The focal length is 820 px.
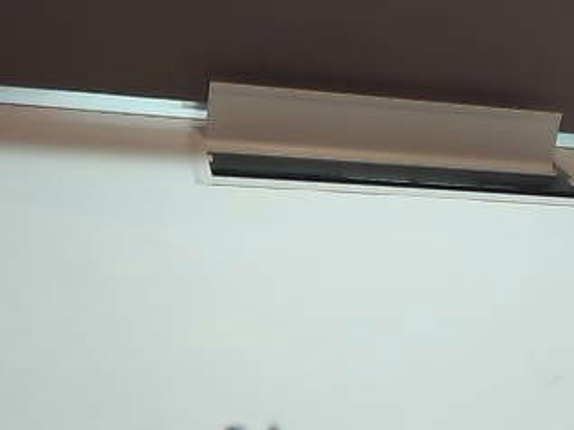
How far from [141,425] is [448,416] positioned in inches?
6.50

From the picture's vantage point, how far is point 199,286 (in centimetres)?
54.8

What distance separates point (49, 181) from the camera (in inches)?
25.90

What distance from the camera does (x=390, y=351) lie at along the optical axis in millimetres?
512

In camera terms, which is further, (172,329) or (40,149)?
(40,149)

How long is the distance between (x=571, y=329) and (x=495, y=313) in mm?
52

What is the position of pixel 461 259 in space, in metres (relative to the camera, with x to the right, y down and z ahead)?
(0.135, 0.034, 0.634)

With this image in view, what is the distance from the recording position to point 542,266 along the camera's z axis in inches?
25.33

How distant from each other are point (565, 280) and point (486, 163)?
9.38 inches

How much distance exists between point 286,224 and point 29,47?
0.312 meters

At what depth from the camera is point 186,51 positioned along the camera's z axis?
0.782 meters

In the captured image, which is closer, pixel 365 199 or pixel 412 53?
pixel 365 199

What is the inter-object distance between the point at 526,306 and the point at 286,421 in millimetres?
226

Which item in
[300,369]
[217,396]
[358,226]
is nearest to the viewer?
[217,396]

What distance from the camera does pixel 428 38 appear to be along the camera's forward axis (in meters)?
0.808

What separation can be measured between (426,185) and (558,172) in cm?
17.3

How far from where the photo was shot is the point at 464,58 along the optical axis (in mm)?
825

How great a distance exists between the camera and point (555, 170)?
84.7 cm

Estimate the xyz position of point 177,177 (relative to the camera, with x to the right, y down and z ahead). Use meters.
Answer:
(-0.092, -0.032, 0.700)

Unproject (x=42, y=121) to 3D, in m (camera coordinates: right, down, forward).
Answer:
(-0.226, -0.087, 0.768)

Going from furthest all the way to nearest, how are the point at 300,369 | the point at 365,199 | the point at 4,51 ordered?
the point at 4,51 → the point at 365,199 → the point at 300,369

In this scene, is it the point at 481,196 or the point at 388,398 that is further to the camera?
the point at 481,196

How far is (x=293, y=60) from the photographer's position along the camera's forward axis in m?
0.800
